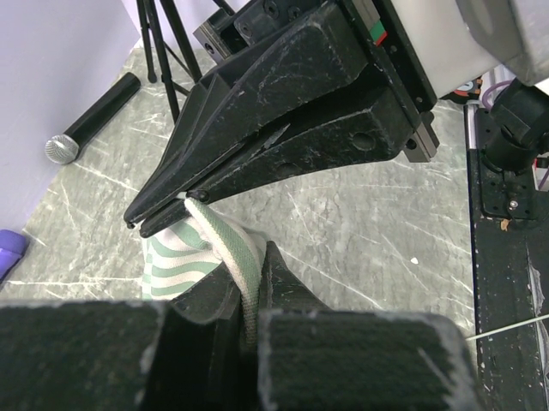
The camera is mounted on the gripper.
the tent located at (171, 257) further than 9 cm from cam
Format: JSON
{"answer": true}

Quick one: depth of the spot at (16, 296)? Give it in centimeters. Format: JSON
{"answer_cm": 50.9}

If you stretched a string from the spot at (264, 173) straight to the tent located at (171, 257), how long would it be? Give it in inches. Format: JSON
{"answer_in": 3.1}

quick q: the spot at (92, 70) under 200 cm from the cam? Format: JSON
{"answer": true}

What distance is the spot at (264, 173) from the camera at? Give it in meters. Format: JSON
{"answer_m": 0.134}

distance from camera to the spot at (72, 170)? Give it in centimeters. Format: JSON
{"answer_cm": 61.8}

